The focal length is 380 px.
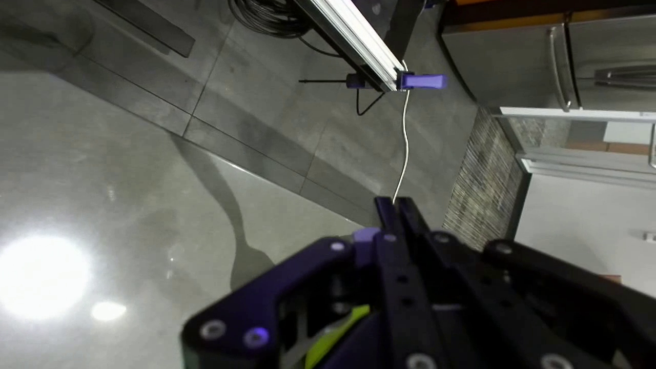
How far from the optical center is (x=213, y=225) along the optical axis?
1.007ft

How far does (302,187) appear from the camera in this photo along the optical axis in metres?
1.592

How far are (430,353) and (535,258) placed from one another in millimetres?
63

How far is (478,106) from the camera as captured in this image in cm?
285.3

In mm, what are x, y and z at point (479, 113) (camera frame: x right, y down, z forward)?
(1153, -552, 2880)

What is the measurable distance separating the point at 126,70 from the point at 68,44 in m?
0.139

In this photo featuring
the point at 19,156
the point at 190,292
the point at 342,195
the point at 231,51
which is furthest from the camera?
the point at 342,195

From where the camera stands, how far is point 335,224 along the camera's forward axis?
421 millimetres

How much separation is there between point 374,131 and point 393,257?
1840 millimetres

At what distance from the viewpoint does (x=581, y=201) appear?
3.883 m

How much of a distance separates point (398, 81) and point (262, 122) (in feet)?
3.045

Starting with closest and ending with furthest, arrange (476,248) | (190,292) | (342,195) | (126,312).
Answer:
(126,312)
(190,292)
(342,195)
(476,248)

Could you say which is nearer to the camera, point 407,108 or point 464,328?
point 464,328

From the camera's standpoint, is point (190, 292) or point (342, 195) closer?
point (190, 292)

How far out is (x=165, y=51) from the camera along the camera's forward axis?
3.663 ft

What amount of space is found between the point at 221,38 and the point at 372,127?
0.899 m

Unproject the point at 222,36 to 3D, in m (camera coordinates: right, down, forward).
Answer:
(-0.352, -0.493, 1.248)

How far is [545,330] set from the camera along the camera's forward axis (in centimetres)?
7.8

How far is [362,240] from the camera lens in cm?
13.6

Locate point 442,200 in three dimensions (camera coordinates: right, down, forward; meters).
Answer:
(0.804, 0.111, 2.662)

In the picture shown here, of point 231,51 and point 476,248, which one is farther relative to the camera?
point 476,248

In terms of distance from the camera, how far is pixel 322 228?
0.405 meters

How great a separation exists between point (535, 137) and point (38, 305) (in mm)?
4468
